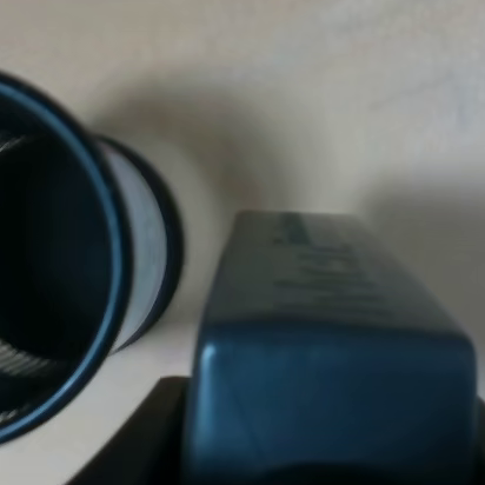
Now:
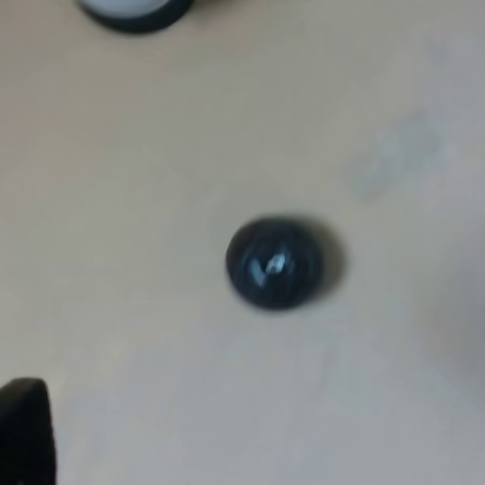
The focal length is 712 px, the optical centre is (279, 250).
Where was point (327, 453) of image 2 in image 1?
out of view
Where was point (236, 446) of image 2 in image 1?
out of view
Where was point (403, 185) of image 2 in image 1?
out of view
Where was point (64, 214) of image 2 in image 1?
out of view
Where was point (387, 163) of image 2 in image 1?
out of view
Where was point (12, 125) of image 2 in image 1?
out of view
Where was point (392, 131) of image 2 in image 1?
out of view
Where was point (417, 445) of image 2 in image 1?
out of view
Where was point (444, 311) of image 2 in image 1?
out of view
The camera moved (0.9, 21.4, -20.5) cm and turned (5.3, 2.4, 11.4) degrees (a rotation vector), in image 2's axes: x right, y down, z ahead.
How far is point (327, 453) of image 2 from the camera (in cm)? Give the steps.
In image 1: out of view, so can't triangulate
Depth by eye ≈ 44.1 cm
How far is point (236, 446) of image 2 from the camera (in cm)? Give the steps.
In image 1: out of view, so can't triangulate
Depth by eye ≈ 44.0 cm
